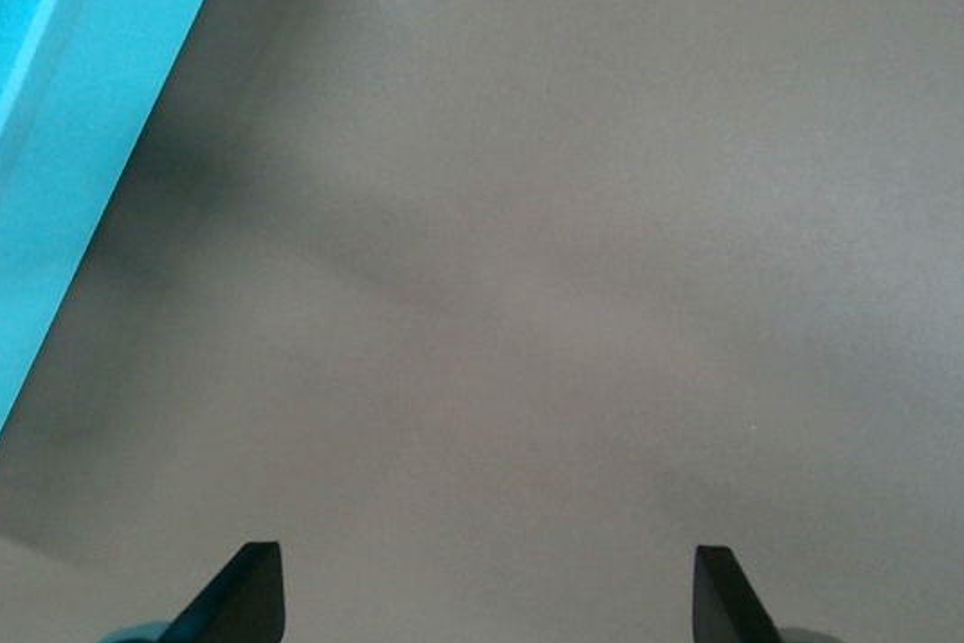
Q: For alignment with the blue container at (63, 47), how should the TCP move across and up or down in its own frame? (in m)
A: Left by 0.134 m, up by 0.142 m.
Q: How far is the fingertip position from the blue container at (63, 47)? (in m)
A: 0.205 m.
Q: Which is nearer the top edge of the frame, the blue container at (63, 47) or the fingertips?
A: The blue container at (63, 47).
